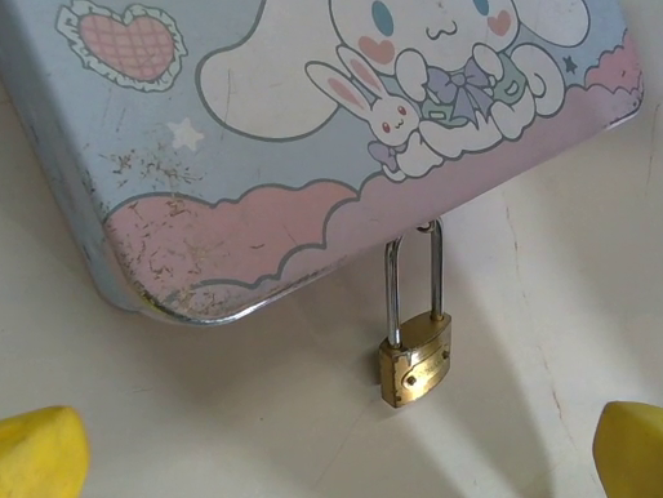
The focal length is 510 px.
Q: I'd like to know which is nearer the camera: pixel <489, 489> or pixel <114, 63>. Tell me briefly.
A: Pixel <114, 63> is closest.
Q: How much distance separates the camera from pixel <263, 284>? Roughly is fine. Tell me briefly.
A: Maybe 91 mm.
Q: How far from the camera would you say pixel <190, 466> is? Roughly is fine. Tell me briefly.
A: Somewhere near 152 mm.
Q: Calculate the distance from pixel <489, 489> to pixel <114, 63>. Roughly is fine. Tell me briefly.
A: roughly 209 mm
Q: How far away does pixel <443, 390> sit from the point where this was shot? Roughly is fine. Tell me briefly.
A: Somewhere near 204 mm.
